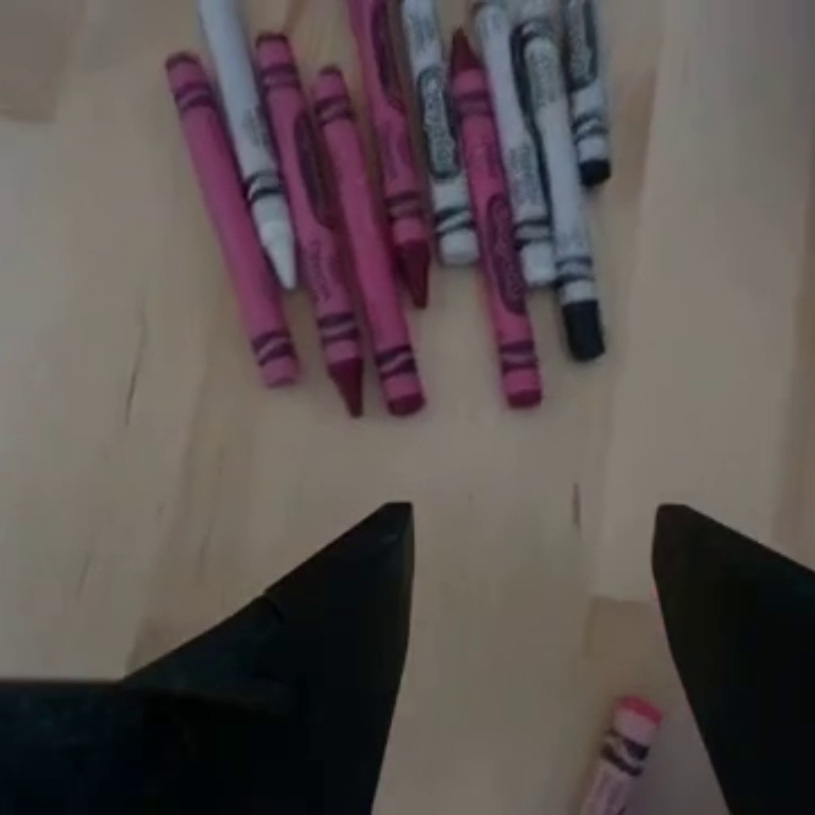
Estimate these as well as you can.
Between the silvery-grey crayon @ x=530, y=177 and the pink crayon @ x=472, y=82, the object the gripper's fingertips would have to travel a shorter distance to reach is the silvery-grey crayon.
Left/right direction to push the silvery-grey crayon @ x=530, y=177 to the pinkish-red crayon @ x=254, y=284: left.
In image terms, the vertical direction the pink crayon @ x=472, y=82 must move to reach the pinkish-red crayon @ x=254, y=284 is down.
